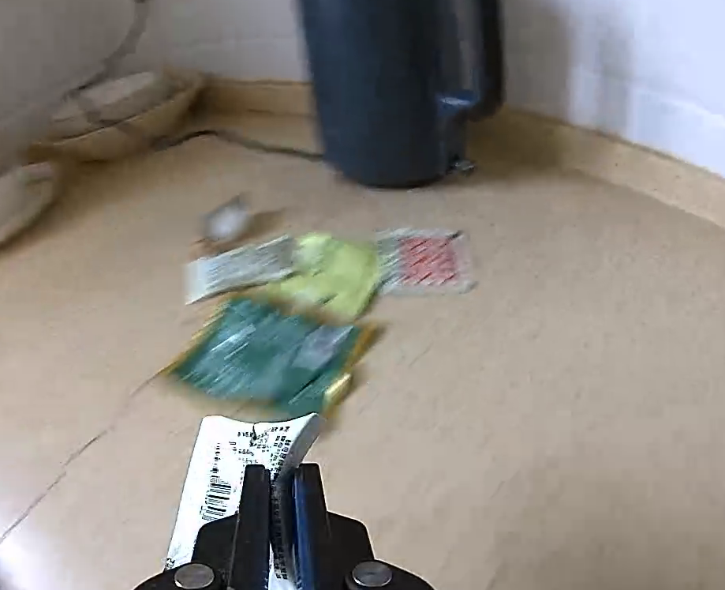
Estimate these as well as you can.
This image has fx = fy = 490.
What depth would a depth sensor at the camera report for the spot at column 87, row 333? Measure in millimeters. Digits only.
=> 334
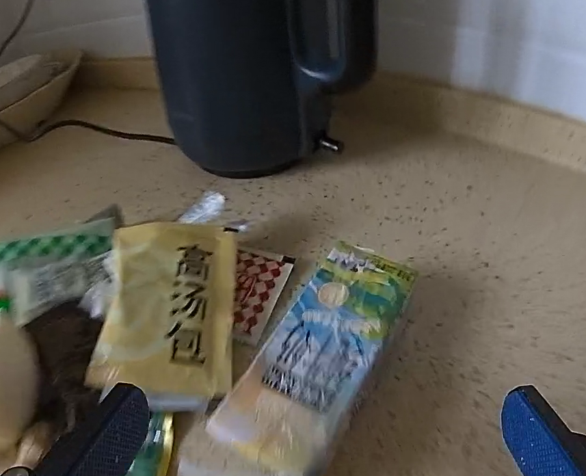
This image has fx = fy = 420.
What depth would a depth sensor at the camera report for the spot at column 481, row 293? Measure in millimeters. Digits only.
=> 244
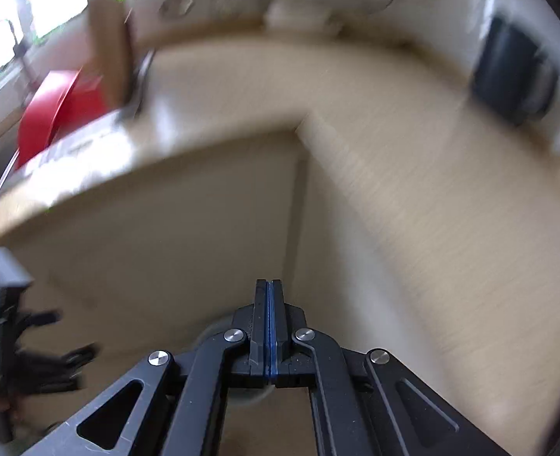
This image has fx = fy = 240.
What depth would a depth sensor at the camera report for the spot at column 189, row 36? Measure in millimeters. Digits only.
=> 477
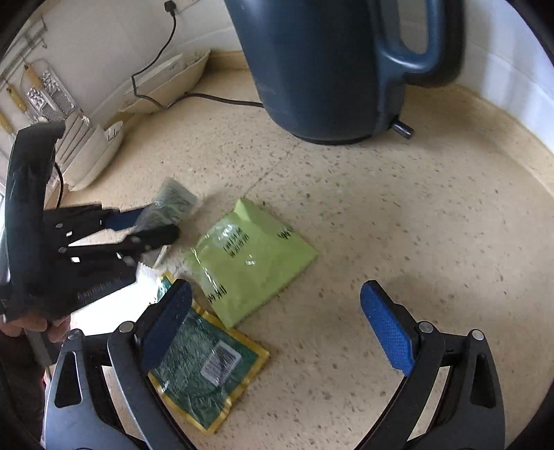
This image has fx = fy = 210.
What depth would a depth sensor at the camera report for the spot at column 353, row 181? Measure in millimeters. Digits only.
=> 164
